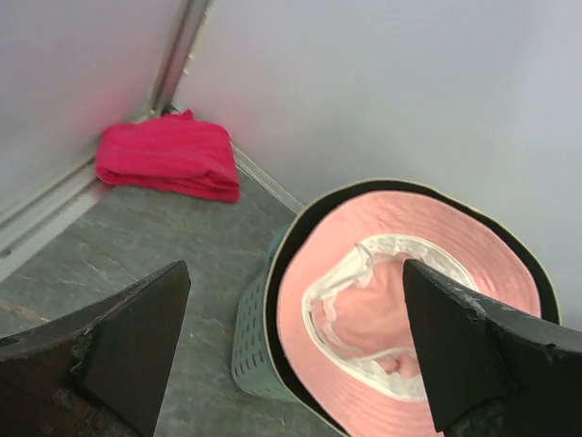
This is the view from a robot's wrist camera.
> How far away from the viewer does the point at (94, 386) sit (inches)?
3.2
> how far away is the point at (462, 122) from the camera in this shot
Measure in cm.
49.1
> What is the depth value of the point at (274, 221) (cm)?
66.6
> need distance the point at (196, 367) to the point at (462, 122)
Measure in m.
0.478
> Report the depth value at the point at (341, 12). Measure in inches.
18.6
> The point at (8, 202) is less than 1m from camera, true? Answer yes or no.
Yes.
